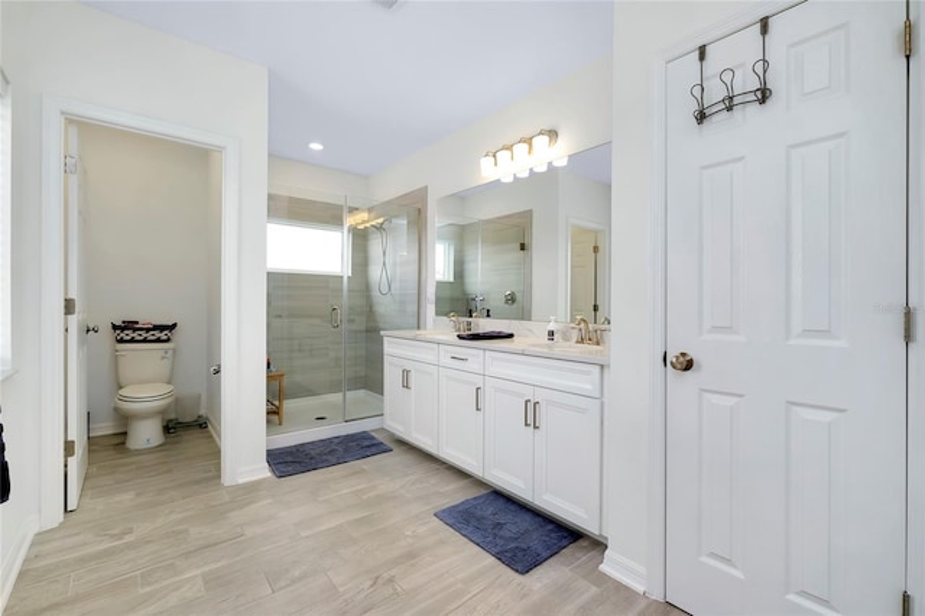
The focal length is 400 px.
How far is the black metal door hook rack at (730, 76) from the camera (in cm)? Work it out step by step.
Edge pixels: (767, 17), (697, 124)
Physical size ≈ 44.4 cm
Size in the image = √((767 − 697)² + (124 − 17)²) = 128 px
Depth = focal length × physical size ÷ size in the image = 400 × 44.4 ÷ 128 = 138.8 cm
